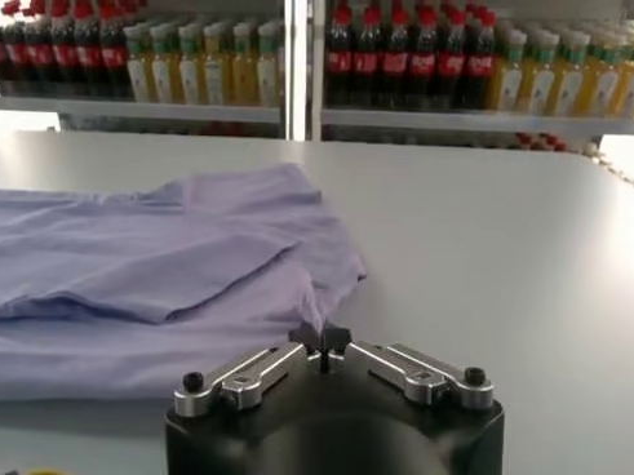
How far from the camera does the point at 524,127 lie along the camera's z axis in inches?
43.34

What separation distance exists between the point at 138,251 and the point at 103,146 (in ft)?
1.124

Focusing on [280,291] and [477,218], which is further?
[477,218]

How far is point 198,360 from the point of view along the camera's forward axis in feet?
0.876

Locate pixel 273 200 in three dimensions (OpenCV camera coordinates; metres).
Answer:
(-0.048, -0.040, 0.468)

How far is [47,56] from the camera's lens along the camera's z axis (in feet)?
3.849

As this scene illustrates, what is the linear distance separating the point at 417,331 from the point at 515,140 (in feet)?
3.937

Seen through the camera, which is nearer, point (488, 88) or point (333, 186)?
point (333, 186)

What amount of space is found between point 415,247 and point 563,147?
1.072 meters

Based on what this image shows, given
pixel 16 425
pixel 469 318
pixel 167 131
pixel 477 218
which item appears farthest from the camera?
pixel 167 131

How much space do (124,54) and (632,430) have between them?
1307mm

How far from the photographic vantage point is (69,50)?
45.68 inches

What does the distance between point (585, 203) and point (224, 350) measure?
1.474 ft

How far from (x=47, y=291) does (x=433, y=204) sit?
38.7cm

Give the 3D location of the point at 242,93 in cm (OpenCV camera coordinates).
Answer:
(-20.6, -39.3, 117.2)

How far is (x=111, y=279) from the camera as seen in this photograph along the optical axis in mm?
327

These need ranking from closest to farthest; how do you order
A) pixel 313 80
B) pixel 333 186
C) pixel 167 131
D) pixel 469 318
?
pixel 469 318 < pixel 333 186 < pixel 313 80 < pixel 167 131

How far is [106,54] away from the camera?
1152 millimetres

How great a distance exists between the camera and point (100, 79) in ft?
3.923

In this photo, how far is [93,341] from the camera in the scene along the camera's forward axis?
0.928 feet

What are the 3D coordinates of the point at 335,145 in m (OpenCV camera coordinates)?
(0.027, -0.141, 0.657)

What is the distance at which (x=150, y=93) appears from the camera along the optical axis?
119.1 centimetres

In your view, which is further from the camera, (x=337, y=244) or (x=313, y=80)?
(x=313, y=80)
